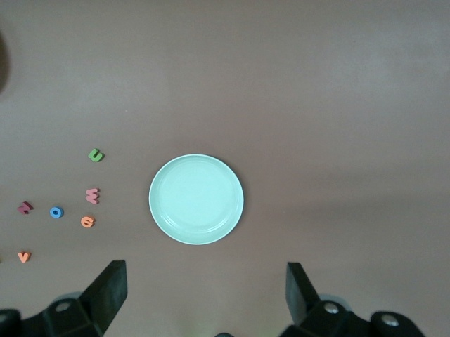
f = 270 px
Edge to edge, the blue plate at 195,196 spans 20 centimeters.
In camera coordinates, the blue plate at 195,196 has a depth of 59 centimeters.
